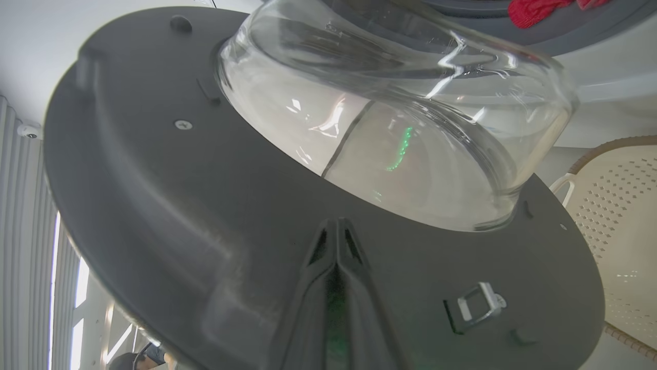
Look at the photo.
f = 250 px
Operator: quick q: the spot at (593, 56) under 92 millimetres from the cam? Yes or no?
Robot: No
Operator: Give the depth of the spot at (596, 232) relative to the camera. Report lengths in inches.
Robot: ~13 inches
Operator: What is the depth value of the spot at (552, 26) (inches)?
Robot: ~10 inches
